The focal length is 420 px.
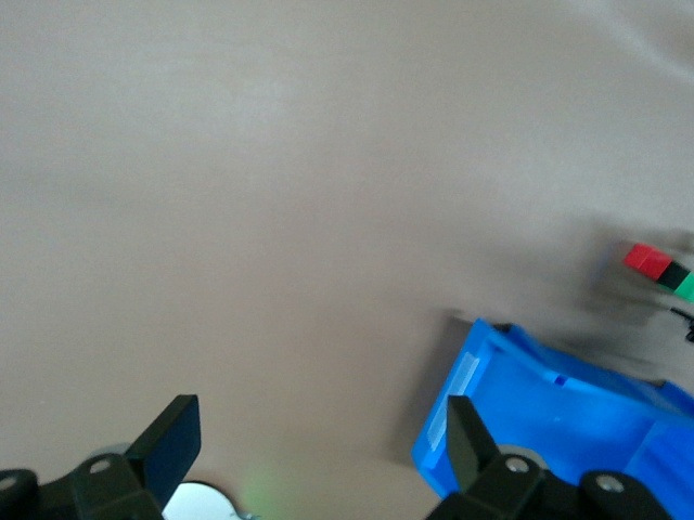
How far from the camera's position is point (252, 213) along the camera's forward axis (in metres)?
0.583

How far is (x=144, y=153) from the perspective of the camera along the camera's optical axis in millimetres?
567

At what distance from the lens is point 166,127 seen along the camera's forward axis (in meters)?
0.559

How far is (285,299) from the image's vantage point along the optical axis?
0.611 metres

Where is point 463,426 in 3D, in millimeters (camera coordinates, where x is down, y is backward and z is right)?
(50, -128, 35)

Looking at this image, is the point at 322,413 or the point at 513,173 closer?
the point at 513,173

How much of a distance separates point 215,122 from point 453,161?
1.058 feet

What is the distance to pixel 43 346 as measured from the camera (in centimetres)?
63.5

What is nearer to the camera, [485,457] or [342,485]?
[485,457]

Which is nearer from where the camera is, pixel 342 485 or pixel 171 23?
pixel 171 23

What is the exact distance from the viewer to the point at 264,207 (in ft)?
1.906

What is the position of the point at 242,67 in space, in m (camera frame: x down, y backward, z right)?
(-0.255, -0.540, -0.140)

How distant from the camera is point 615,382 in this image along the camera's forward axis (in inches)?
21.91

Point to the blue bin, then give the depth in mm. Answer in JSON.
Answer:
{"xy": [542, 424], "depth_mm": 654}

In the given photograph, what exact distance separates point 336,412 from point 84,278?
0.425 metres

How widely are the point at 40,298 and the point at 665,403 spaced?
0.898 metres

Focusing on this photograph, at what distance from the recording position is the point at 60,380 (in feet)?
2.125

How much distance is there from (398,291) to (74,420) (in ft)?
1.815
